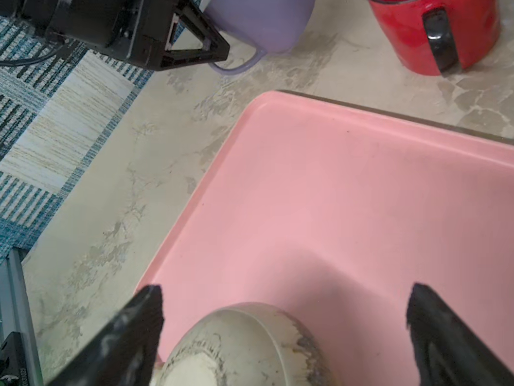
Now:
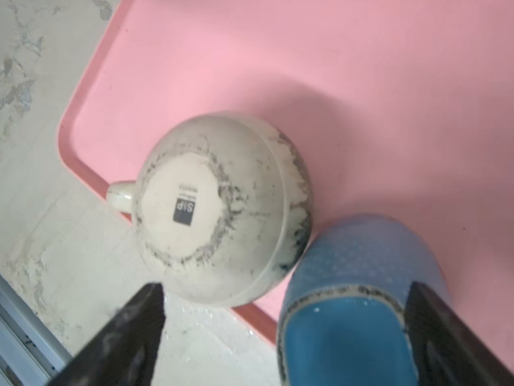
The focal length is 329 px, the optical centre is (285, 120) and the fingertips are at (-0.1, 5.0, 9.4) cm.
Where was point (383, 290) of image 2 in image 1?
out of view
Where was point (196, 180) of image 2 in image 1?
out of view
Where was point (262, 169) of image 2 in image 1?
[266, 385]
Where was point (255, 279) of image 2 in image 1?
out of view
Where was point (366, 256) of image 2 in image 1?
out of view
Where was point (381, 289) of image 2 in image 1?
out of view
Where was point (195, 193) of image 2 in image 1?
out of view
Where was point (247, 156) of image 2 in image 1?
[253, 367]
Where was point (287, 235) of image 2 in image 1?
out of view
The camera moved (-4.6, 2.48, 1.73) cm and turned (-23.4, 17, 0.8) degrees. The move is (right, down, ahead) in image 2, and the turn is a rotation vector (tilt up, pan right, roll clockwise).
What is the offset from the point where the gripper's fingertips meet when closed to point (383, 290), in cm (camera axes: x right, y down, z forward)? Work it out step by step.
Same point in image 1: out of view, so can't triangulate
Estimated depth ≈ 10.9 cm
Right of the camera ≈ 3.3 cm
Down from the camera ≈ 5.3 cm
From the fingertips = (right, down, depth) − fingertips = (3.3, 5.3, 10.9) − (-0.1, 5.0, 9.4) = (3.4, 0.3, 1.5) cm
Between the fingers? maybe
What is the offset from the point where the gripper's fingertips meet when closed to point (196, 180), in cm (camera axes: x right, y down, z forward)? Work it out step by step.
Same point in image 1: out of view, so can't triangulate
Estimated depth ≈ 15.5 cm
Right of the camera = (x − centre x) × depth / focal length = (196 − 285) × 15.5 / 329 = -4.2 cm
Down from the camera = (y − centre y) × depth / focal length = (180 − 120) × 15.5 / 329 = 2.8 cm
From the fingertips = (right, down, depth) − fingertips = (-4.2, 2.8, 15.5) − (-0.1, 5.0, 9.4) = (-4.1, -2.2, 6.1) cm
Between the fingers? no
